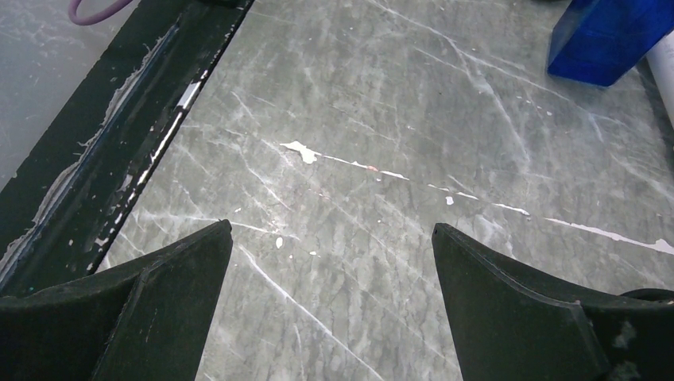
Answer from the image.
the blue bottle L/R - right
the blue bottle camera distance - 271 millimetres
